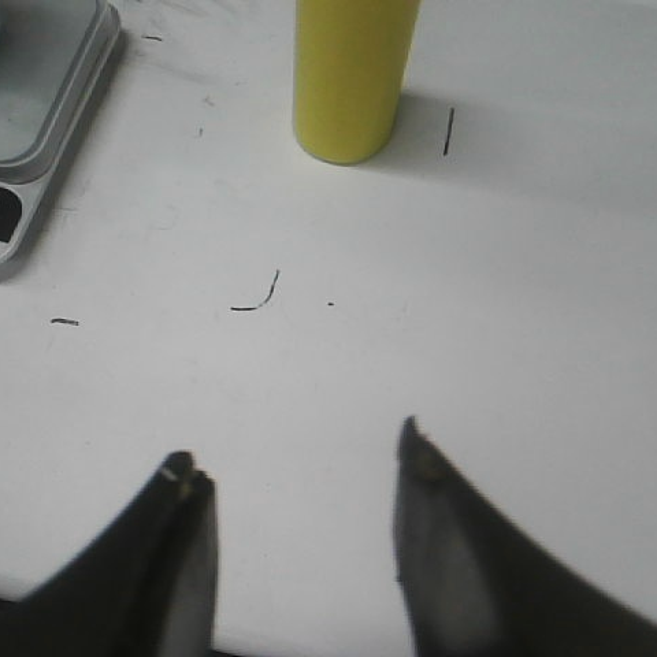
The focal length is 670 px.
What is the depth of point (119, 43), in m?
0.458
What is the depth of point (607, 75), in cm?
45.1
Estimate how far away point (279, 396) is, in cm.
35.7
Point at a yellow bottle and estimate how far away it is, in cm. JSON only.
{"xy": [352, 41], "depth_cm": 32.0}
